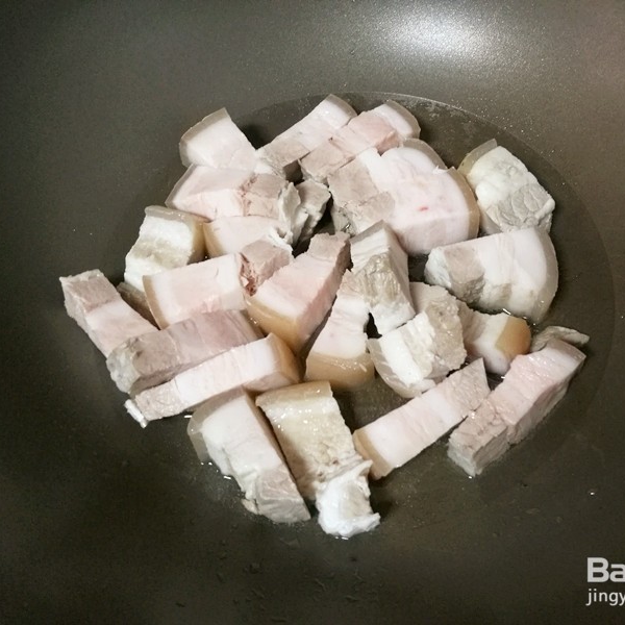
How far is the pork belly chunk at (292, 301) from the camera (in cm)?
26.0
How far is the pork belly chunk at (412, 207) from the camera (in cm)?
27.5
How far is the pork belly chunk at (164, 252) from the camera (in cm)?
25.8
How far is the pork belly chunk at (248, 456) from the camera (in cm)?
22.4
